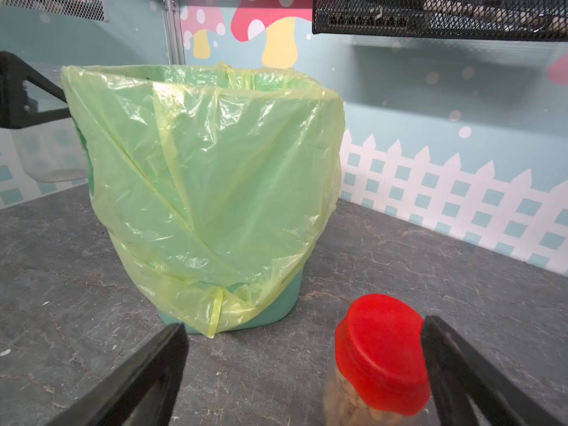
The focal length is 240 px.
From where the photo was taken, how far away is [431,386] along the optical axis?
0.294 ft

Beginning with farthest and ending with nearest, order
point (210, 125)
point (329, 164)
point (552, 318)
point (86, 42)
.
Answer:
point (86, 42), point (552, 318), point (329, 164), point (210, 125)

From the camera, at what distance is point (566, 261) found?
0.442 meters

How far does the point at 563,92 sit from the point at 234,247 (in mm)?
590

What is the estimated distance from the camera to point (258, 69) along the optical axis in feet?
1.138

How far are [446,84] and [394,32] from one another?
0.694ft

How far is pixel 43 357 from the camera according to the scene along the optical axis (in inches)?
10.91

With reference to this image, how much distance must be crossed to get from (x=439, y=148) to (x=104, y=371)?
25.10 inches

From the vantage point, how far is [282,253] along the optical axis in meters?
0.220

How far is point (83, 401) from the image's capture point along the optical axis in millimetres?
66

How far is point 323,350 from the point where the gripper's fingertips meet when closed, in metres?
0.229

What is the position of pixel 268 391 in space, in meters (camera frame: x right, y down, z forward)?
(-0.015, 0.174, 0.256)

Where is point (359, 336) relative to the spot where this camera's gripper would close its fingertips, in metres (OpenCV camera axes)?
(0.046, 0.032, 0.069)

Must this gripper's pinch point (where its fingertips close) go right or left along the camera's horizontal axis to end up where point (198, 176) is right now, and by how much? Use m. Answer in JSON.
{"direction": "left", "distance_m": 0.066}

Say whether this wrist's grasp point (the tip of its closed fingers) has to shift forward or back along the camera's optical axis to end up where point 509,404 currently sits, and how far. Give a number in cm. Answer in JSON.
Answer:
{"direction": "back", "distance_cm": 4.1}

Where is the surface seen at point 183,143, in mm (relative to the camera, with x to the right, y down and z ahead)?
(-66, -43, 160)

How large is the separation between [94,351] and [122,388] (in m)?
0.289

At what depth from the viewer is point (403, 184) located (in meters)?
0.556

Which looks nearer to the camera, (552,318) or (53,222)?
(552,318)

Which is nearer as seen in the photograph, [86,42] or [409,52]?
[409,52]

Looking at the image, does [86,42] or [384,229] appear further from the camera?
[86,42]

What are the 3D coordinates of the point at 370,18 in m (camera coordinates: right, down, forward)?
(0.126, -0.261, 0.329)

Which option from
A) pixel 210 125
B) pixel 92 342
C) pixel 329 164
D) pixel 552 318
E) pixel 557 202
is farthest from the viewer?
pixel 557 202

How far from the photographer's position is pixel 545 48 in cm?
36.4

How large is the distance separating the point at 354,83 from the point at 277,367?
54.2 centimetres

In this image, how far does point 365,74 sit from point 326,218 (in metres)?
0.436

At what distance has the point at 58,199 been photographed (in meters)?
0.536
